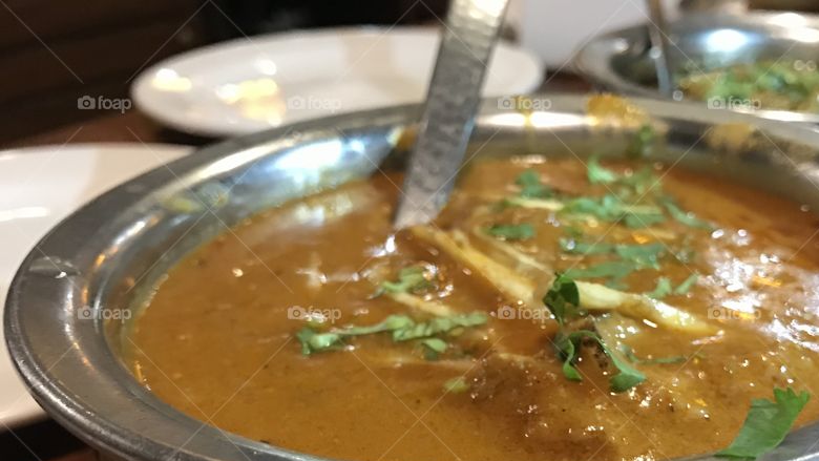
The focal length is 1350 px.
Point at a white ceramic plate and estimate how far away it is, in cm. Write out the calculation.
Pixel: (309, 78)
Edges: (132, 93), (536, 59)
Size in the image = √((536 - 132)² + (93 - 59)²) = 405 px
Actual size ≈ 17.5 cm
Distance from the camera = focal length · actual size / size in the image = 1350 · 17.5 / 405 = 58.3 cm
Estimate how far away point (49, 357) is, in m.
0.271
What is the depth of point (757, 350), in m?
0.307
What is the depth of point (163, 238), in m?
0.339
